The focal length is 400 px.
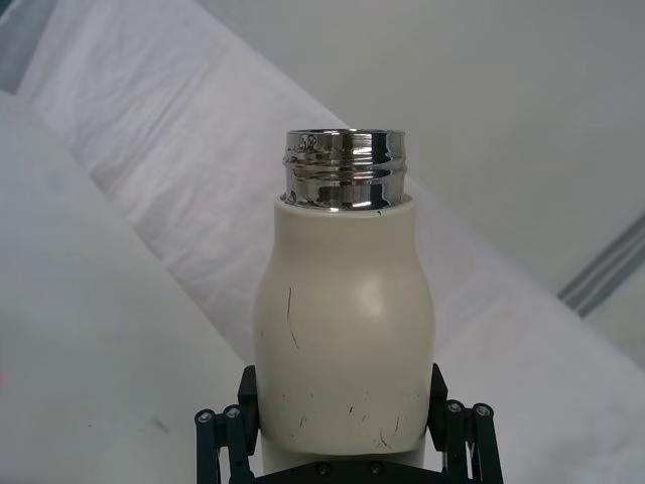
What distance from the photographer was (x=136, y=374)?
1.189 ft

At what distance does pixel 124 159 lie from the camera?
652 millimetres

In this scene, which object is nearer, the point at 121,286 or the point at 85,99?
the point at 121,286

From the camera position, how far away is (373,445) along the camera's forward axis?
0.446 feet

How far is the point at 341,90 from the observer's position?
0.799 meters

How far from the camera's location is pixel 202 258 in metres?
0.595

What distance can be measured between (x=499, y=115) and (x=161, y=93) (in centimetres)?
57.4

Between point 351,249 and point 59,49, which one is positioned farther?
point 59,49

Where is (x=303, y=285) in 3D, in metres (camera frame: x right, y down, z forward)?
(-0.007, 0.012, 0.128)

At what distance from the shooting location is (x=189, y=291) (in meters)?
0.598

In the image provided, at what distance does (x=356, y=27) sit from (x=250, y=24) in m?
0.247

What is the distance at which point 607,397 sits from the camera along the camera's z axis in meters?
0.417

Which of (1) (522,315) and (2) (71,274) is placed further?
(1) (522,315)

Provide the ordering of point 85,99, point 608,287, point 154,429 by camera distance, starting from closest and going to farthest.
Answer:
point 154,429
point 608,287
point 85,99

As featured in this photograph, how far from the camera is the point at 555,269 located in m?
0.641

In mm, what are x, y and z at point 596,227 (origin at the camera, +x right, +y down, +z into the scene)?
(429, -33, 626)

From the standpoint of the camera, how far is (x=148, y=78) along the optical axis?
2.112ft

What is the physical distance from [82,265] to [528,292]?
1.635ft

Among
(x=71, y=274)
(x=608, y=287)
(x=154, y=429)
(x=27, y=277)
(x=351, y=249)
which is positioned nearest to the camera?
(x=351, y=249)

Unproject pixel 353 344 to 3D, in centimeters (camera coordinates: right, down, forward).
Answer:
(0.8, 3.0, 12.5)

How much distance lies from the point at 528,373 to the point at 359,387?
1.283 ft

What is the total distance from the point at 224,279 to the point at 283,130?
9.10 inches

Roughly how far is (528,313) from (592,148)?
36.7 cm
